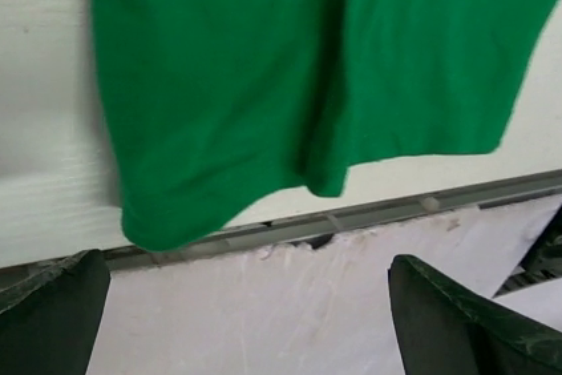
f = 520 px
Q1. If the gripper moves 0.19 metres in the direction it points, is it still short of the green cloth @ (295, 32), or not? Return JSON.
A1. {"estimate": false}

Q2. Does reaching the green cloth @ (295, 32) mean moving the hand left or right? Return JSON.
A2. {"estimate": "right"}

